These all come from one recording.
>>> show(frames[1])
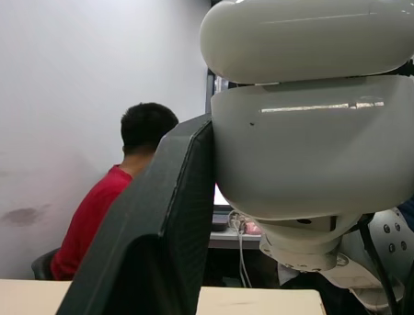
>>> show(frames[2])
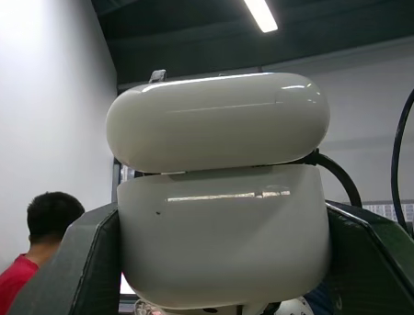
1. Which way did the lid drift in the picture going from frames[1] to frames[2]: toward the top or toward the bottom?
toward the bottom
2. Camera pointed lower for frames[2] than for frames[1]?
no
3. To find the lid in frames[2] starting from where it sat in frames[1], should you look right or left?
left
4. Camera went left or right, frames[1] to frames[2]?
right
